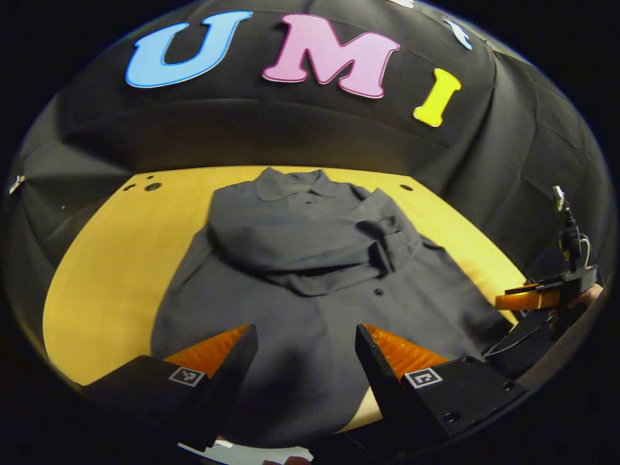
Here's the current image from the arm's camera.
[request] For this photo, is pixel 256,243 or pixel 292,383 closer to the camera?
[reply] Pixel 292,383.
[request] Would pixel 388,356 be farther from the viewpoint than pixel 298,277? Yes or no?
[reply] No.
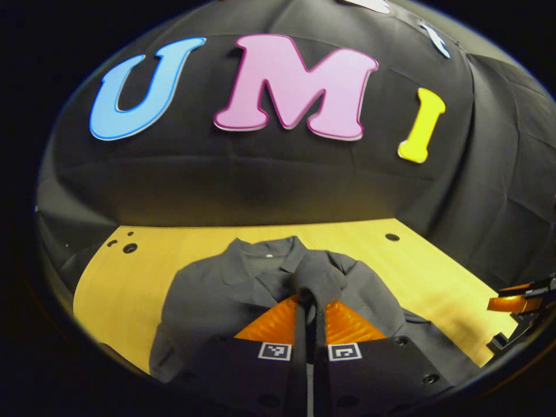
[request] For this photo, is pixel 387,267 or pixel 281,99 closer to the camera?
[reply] Pixel 281,99.
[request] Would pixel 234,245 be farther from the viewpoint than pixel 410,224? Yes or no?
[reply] No.
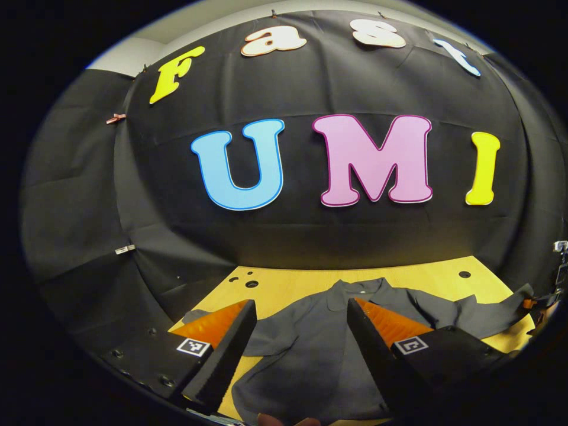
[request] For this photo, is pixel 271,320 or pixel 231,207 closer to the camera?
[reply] Pixel 271,320.
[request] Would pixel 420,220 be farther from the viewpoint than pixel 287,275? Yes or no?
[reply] No.
